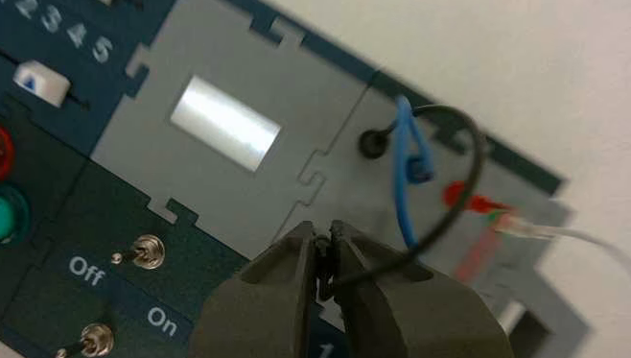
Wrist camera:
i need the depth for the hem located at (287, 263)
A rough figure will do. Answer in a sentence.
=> The camera can't see the hem from here.
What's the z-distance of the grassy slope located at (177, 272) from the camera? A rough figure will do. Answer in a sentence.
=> I don't see any grassy slope in this image.
From the viewpoint of this shot, is pixel (338, 9) under 20 inches away? (yes/no)
=> Yes
How far off is the dark socket located at (370, 142) from whoever took this picture? A rough figure will do. Answer in a sentence.
=> Looking through the camera, the dark socket located at (370, 142) is about 7 inches away.
